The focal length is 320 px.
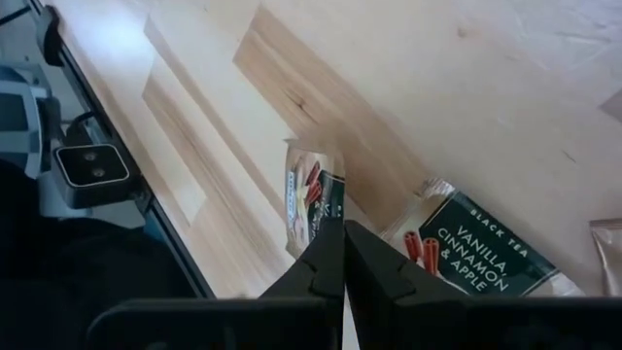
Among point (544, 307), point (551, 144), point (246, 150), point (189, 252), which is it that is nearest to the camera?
point (544, 307)

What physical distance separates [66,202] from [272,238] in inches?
6.78

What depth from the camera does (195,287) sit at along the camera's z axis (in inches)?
9.76

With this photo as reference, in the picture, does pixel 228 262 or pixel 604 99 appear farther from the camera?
pixel 228 262

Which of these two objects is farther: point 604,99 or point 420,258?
point 420,258

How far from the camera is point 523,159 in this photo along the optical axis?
0.113 metres

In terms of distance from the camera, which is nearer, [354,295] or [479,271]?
[354,295]

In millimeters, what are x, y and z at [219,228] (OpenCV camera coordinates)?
(-65, 36, 221)

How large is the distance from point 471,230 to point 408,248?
1.06 inches

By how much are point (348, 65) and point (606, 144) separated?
0.330ft

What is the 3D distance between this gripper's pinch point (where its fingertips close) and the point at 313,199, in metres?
0.021

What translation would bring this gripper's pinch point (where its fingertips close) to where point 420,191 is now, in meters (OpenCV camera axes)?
(0.036, -0.012, 0.027)

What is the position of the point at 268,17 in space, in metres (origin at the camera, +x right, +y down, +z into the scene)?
(-0.024, -0.087, 0.173)

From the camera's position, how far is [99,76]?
300 millimetres

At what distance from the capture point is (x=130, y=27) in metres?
0.258

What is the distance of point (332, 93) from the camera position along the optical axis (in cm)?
15.6

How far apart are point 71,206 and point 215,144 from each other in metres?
0.131

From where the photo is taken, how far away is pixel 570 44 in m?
0.102

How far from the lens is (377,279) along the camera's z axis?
0.067 meters

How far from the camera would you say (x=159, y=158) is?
25.5cm

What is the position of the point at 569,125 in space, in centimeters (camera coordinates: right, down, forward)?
(8.6, -1.7, 10.5)

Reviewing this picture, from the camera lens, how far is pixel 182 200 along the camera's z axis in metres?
0.243

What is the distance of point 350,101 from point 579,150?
8.9 cm

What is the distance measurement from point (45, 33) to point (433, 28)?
1.359 ft

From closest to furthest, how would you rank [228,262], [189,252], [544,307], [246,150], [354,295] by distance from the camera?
[544,307] < [354,295] < [246,150] < [228,262] < [189,252]

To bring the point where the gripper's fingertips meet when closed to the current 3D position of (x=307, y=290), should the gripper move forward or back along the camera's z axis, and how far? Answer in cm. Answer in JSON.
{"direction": "back", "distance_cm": 4.8}

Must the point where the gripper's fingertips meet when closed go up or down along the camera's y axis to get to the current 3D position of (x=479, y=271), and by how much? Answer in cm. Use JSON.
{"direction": "down", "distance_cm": 1.8}
